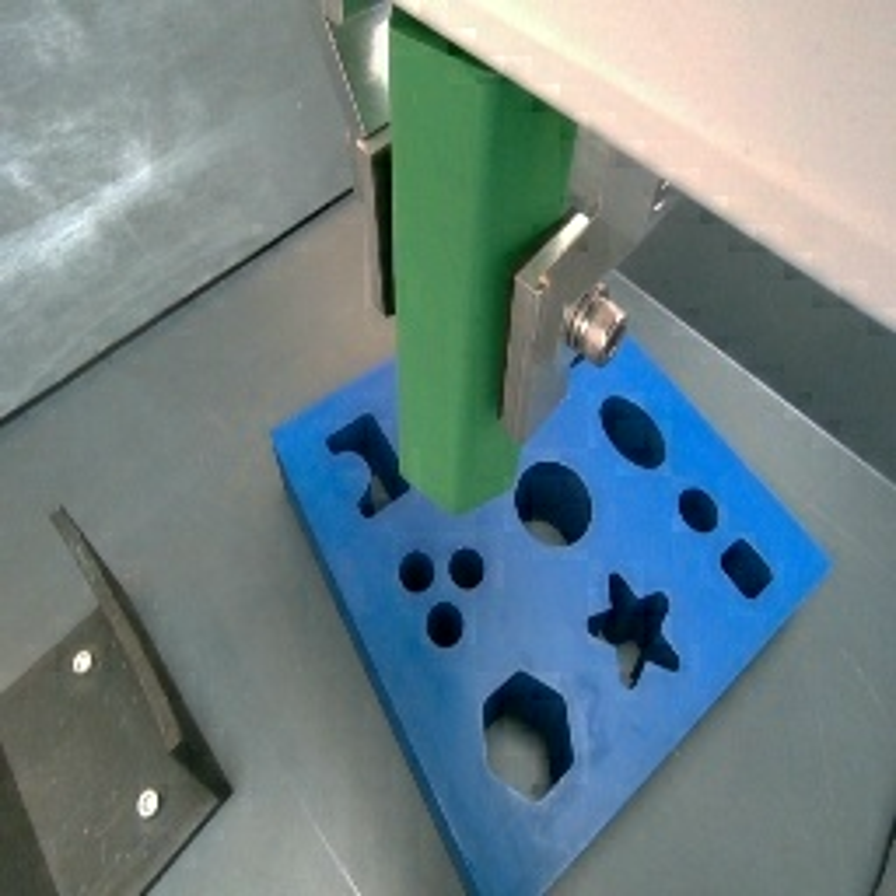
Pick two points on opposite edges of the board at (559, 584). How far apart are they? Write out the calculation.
Physical size ≈ 23.5 cm
Opposite edges: (371, 670), (766, 490)
Apparent size = √((766 − 371)² + (670 − 490)²) = 434 px
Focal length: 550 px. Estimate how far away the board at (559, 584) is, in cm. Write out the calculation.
Distance = focal length × physical size ÷ apparent size = 550 × 23.5 ÷ 434 = 29.8 cm
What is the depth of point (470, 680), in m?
0.260
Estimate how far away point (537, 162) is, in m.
0.106
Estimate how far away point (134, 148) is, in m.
0.423
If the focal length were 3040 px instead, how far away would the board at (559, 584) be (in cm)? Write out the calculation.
Distance = focal length × physical size ÷ apparent size = 3040 × 23.5 ÷ 434 = 164.6 cm
